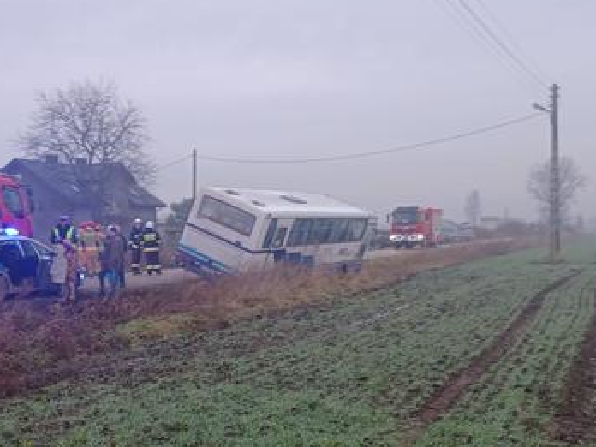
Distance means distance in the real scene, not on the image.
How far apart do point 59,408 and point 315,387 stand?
2868 millimetres

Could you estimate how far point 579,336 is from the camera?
12.7 meters

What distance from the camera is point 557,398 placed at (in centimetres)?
810

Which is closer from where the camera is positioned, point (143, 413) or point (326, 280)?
point (143, 413)

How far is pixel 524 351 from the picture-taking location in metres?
11.0

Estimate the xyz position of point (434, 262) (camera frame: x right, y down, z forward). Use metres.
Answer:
(6.25, 1.91, 35.62)

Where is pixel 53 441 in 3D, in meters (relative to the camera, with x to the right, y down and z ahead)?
(-2.06, 1.85, 5.90)

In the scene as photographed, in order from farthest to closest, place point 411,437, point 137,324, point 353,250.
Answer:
1. point 353,250
2. point 137,324
3. point 411,437

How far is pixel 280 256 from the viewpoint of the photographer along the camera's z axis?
2249 centimetres

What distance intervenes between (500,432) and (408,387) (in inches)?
72.2

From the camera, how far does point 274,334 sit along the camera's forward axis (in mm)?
12735

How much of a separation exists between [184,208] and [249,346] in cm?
4022

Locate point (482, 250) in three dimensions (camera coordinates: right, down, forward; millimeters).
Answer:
(11303, 1831, 48084)

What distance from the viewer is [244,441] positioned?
19.8 feet

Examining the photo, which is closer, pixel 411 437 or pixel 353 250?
pixel 411 437

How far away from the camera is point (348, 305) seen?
59.2 ft

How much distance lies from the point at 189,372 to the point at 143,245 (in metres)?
12.1

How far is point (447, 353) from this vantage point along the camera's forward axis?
35.0 feet

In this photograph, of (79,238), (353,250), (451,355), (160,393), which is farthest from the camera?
(353,250)

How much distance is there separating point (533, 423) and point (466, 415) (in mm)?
580

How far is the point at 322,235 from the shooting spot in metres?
25.8

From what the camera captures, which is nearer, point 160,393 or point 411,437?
point 411,437

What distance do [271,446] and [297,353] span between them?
15.4 ft
